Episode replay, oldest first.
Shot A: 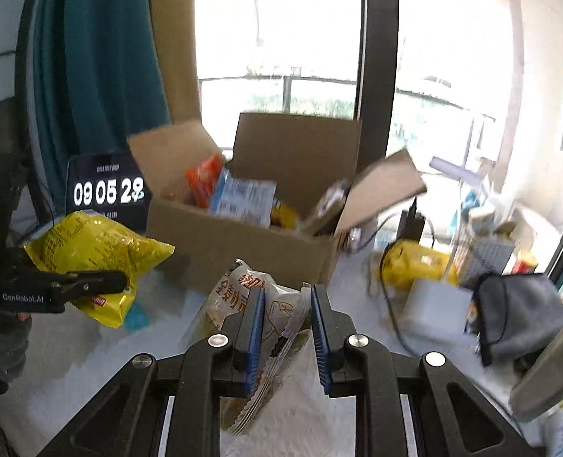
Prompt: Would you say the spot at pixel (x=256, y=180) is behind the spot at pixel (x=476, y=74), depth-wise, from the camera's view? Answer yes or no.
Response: no

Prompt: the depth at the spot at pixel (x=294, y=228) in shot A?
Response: 426 mm

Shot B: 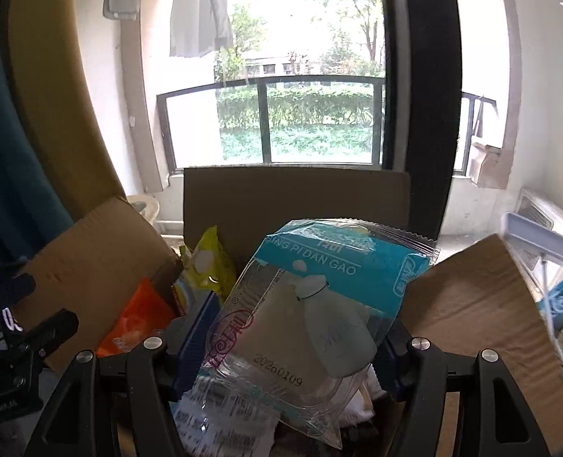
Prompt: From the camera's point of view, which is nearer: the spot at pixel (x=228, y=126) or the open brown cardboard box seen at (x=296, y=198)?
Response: the open brown cardboard box seen at (x=296, y=198)

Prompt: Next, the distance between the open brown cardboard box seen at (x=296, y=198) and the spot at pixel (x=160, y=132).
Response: 1785 mm

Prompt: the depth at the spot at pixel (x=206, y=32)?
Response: 716 mm

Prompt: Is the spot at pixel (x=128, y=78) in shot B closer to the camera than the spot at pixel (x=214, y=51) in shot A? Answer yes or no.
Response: yes

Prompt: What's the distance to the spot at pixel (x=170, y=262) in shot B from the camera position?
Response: 304 mm

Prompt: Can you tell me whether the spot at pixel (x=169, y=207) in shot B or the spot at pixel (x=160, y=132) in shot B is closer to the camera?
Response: the spot at pixel (x=160, y=132) in shot B

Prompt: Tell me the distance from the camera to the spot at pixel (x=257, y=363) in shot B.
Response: 85 mm

